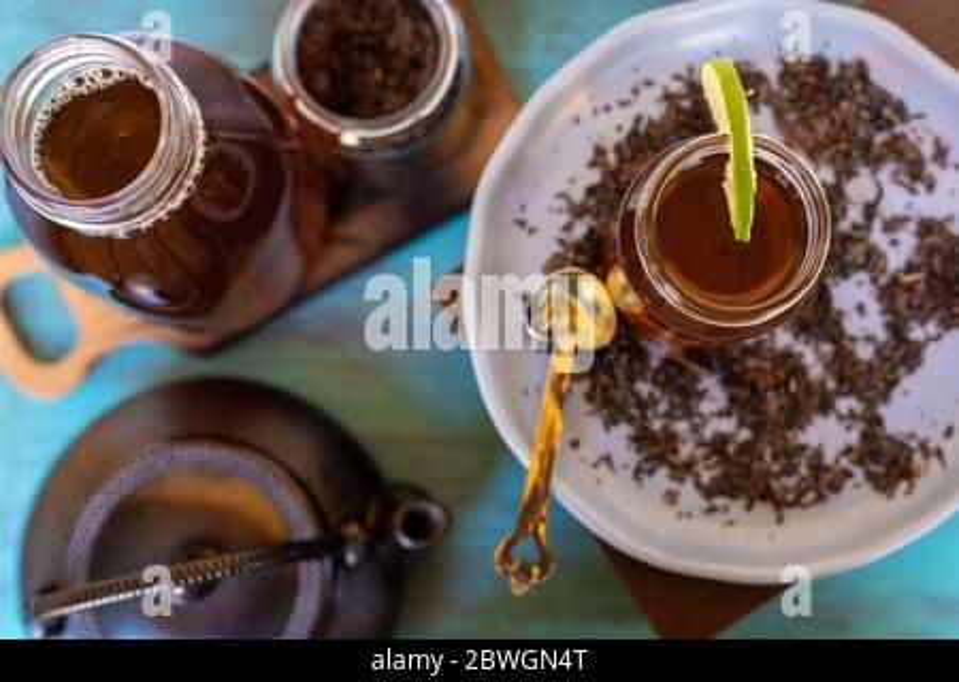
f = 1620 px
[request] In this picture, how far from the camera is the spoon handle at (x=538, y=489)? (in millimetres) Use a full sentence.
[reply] The distance between the lens and the spoon handle at (x=538, y=489) is 553 mm.
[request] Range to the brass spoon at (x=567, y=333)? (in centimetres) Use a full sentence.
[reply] The depth of the brass spoon at (x=567, y=333) is 56.0 cm.
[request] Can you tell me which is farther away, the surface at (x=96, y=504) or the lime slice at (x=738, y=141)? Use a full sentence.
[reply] As for the surface at (x=96, y=504) and the lime slice at (x=738, y=141), the farther away is the surface at (x=96, y=504).
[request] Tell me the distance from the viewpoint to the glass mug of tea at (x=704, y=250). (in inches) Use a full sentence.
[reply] The glass mug of tea at (x=704, y=250) sits 20.1 in from the camera.
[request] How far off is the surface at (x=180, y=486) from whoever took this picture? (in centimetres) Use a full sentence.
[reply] The camera sees the surface at (x=180, y=486) at a depth of 57.7 cm.
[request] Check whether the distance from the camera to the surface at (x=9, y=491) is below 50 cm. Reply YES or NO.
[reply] NO
